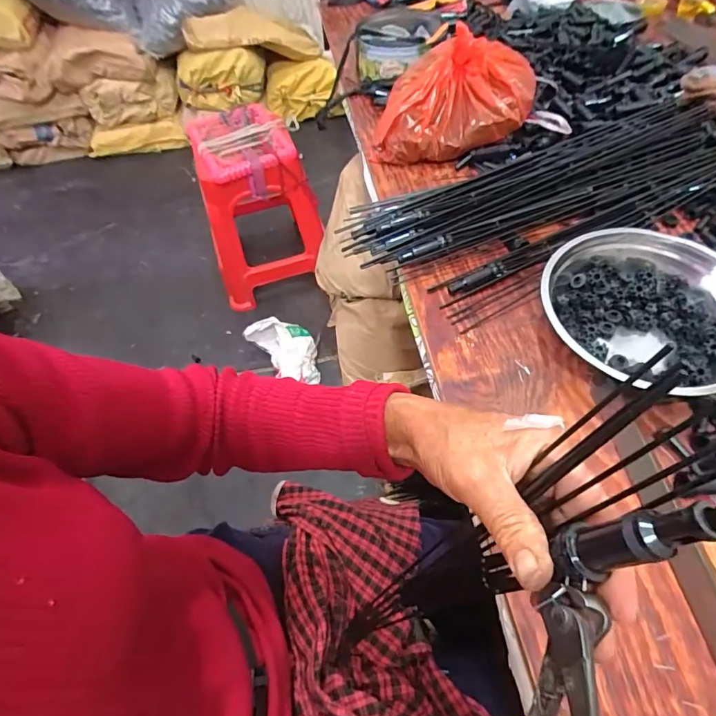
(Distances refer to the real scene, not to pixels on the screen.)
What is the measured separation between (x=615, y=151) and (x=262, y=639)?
77.9 centimetres

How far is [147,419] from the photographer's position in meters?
0.326

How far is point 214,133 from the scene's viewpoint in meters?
1.354

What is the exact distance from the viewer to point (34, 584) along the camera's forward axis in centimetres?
20.3

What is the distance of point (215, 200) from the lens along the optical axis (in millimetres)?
1308

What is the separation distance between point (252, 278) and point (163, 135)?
1.208m

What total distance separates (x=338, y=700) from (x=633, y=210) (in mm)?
694

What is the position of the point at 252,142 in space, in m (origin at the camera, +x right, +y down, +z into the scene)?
(-0.307, -0.627, 1.305)

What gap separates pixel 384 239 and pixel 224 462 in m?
0.388

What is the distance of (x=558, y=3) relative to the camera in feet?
3.365

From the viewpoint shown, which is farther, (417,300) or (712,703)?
(417,300)

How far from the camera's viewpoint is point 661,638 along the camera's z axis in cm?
36.1

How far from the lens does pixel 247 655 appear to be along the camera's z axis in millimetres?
408

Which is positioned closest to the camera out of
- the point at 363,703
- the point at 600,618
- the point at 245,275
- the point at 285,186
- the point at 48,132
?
the point at 600,618

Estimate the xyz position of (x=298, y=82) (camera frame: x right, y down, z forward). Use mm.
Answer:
(-293, -1363, 2222)

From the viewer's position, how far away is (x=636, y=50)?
83.3cm

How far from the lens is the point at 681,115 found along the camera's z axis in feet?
2.237

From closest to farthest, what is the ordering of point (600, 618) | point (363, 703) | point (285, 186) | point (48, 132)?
1. point (600, 618)
2. point (363, 703)
3. point (285, 186)
4. point (48, 132)

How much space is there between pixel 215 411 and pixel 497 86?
674mm

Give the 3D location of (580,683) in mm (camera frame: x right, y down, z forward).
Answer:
(92, 134, 184)

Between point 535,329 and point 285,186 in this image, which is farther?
point 285,186

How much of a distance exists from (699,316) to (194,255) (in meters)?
1.768

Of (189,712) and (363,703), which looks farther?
(363,703)
